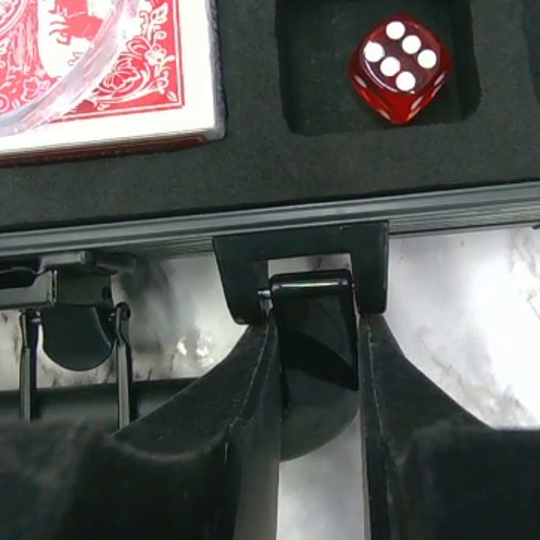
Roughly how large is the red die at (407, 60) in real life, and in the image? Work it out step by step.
Actual span ≈ 2.1 cm
Endpoints: (366, 102), (433, 34)
Span in the image = √((433 − 366)² + (102 − 34)²) = 95 px
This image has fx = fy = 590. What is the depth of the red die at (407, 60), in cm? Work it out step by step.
Distance from the camera = focal length × actual span ÷ span in the image = 590 × 2.1 ÷ 95 = 13.0 cm
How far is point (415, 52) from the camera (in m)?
0.126
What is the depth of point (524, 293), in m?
0.167
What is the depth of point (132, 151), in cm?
11.9
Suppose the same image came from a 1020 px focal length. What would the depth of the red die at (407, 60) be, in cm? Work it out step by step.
Distance from the camera = focal length × actual span ÷ span in the image = 1020 × 2.1 ÷ 95 = 22.5 cm
